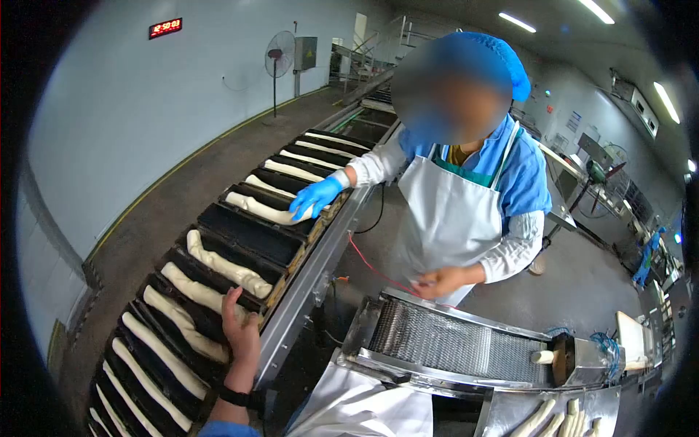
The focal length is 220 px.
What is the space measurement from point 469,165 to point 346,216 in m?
0.428

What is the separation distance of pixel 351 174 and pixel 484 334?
0.654m

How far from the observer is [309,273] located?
586 mm

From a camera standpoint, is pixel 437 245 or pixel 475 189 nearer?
pixel 475 189

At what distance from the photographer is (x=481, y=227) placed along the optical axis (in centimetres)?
51.3

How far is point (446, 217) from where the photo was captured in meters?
0.555

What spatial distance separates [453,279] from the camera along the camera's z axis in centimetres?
48.2

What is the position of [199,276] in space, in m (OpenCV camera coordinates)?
(-0.426, 0.132, 0.482)

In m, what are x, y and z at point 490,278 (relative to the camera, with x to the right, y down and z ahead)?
(0.322, 0.123, 0.465)

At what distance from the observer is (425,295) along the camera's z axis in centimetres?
49.0

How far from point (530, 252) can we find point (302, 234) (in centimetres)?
62.0

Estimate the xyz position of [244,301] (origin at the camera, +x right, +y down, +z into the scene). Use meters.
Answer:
(-0.270, 0.175, 0.463)

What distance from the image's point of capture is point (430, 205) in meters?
0.575

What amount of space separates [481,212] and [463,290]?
474 mm

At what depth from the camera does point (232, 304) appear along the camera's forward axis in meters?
0.356

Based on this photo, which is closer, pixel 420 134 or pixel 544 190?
pixel 544 190

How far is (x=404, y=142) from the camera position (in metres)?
0.601

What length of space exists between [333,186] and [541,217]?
23.03 inches

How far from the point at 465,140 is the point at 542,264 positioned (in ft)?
7.245

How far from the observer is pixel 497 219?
19.58 inches
